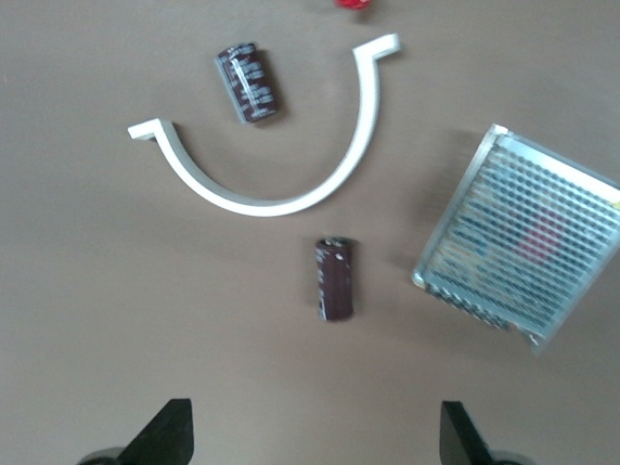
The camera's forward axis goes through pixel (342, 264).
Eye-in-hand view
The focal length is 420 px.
[request] What is the position of the dark cylindrical capacitor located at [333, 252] expressed in the camera frame? Axes: x right, y down, z forward. Answer in mm.
[reply] (-7, -10, 317)
[request] Express the white curved strip's location in a fingertip-centered frame whose axes match the camera (x right, y down, z forward). Units: mm.
[reply] (26, -198, 105)
